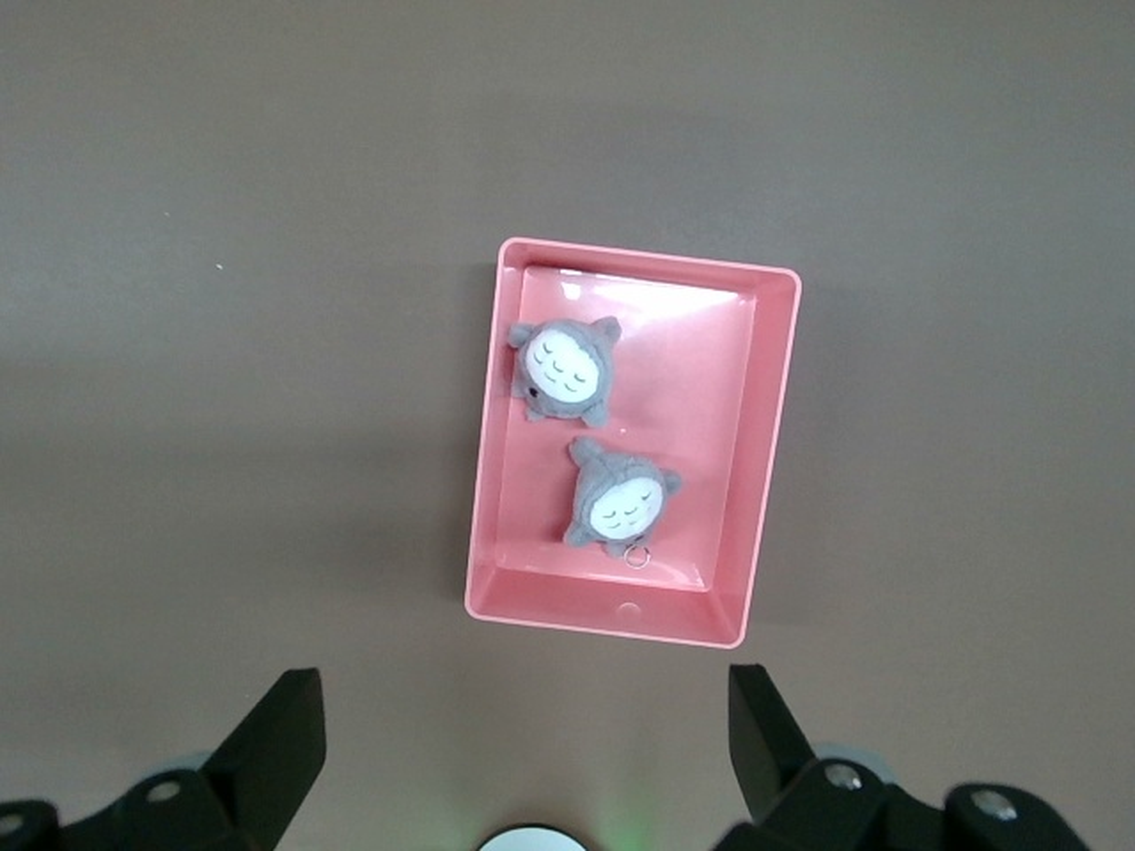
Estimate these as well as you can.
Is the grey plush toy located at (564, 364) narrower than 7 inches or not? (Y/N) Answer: Y.
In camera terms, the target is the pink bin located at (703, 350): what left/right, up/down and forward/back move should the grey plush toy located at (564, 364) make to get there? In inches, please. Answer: right 5.1, then up 0.8, then forward 2.6
